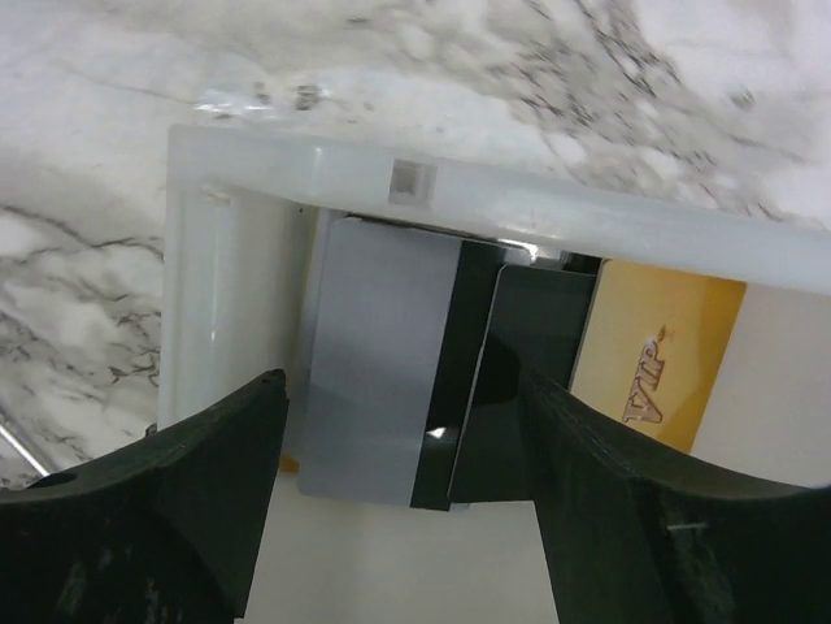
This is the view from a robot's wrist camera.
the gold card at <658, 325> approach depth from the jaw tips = 1.8 centimeters
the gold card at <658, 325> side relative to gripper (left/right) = Right
